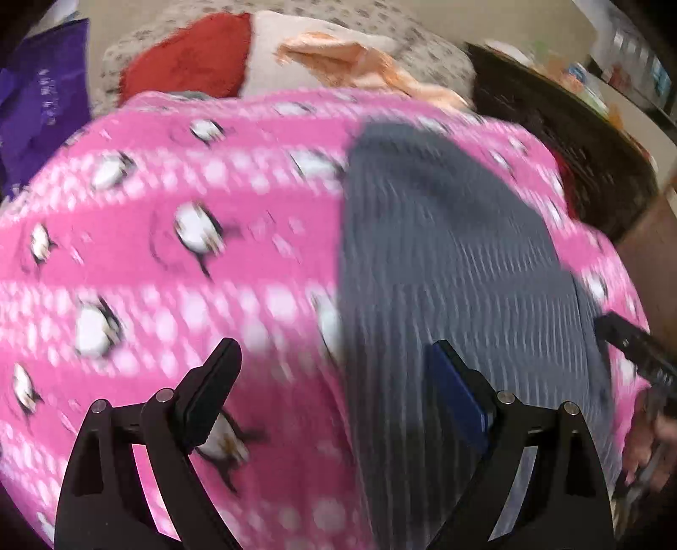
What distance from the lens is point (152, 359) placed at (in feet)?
0.453

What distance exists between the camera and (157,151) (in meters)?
0.192

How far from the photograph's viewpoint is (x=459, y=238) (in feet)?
0.598

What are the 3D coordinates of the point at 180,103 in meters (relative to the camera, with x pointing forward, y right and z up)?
(0.288, -0.244, 0.272)

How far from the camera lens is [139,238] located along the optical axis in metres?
0.163

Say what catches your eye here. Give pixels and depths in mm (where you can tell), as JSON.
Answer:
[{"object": "red cushion", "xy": [186, 55]}, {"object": "grey striped garment", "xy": [444, 254], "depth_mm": 172}, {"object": "peach fringed cloth", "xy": [351, 59], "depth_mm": 428}, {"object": "pink penguin blanket", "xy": [169, 275], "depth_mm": 163}, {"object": "purple bag", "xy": [38, 97]}]

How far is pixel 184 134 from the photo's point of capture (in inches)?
8.49

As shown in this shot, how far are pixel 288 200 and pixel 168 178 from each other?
11.3 centimetres

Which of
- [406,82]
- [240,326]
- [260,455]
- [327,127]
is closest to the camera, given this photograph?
[260,455]

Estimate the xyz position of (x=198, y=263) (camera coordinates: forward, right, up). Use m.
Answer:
(0.172, -0.100, 0.010)

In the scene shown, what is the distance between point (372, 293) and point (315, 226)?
0.240 ft

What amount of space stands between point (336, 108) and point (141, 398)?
38.3 cm

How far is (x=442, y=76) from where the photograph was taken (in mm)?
642

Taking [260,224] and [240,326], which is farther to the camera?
[260,224]

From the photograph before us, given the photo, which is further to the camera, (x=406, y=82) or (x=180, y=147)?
(x=406, y=82)

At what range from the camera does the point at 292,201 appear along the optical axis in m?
0.203

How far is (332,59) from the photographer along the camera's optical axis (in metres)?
0.446

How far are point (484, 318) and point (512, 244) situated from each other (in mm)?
85
